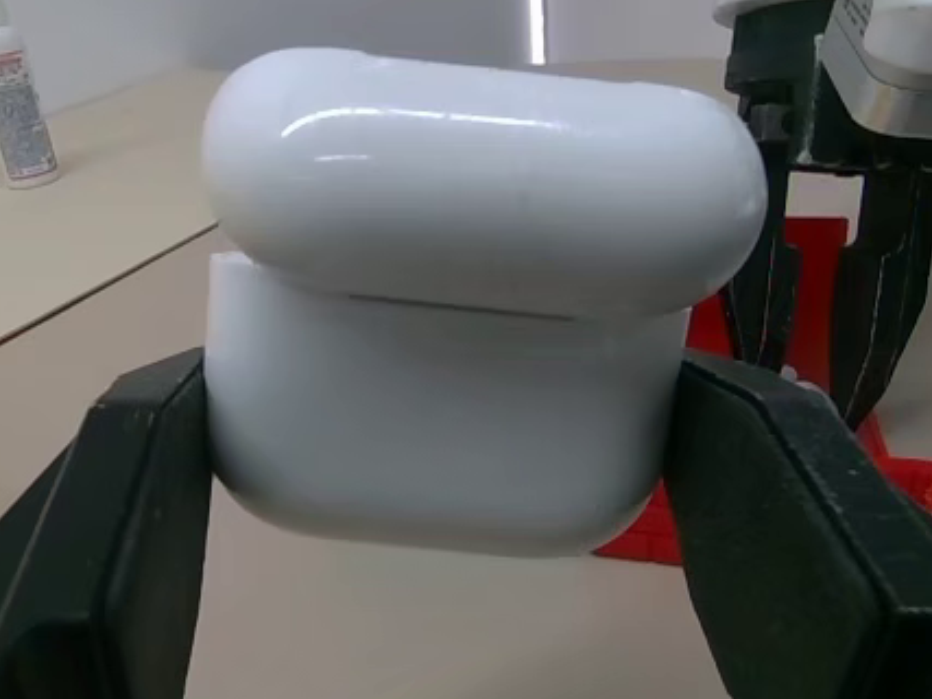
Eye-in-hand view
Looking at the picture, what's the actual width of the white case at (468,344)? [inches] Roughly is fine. about 2 in
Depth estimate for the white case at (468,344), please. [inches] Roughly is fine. about 3 in
